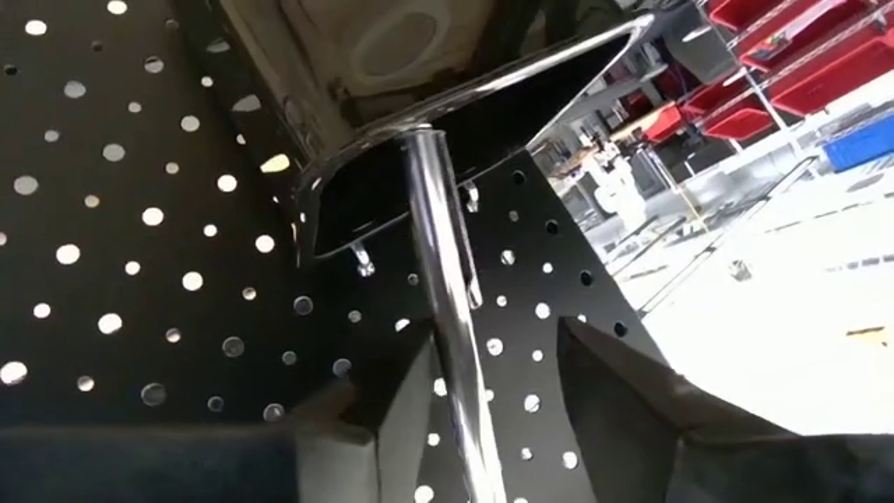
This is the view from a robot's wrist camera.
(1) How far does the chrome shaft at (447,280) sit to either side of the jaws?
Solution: Around 1.1 cm left.
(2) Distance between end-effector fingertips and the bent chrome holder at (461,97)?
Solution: approx 5.4 cm
